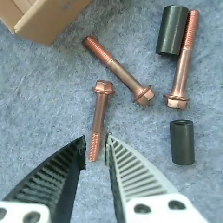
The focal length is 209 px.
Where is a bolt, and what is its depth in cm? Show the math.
Position in the image: (99, 116)
Opposite edges: (99, 150), (104, 80)
Size in the image = sqrt((104 - 99)^2 + (150 - 80)^2) = 70 px
Real size ≈ 6.5 cm
Distance from the camera = focal length * real size / size in the image = 209 * 6.5 / 70 = 19.4 cm
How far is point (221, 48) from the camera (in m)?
0.161
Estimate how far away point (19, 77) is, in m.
0.205
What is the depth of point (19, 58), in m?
0.202
